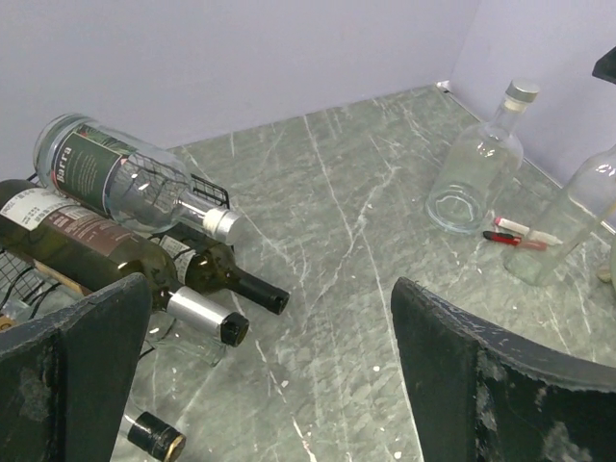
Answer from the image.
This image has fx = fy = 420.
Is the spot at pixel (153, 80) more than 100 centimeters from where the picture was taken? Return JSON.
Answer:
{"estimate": false}
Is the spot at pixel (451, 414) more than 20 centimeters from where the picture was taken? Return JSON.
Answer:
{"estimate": false}
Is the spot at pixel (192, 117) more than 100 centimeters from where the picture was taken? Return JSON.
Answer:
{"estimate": false}
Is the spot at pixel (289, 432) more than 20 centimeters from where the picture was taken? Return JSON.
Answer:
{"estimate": true}
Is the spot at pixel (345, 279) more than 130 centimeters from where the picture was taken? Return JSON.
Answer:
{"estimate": false}
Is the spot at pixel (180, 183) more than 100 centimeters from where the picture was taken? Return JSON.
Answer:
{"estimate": false}
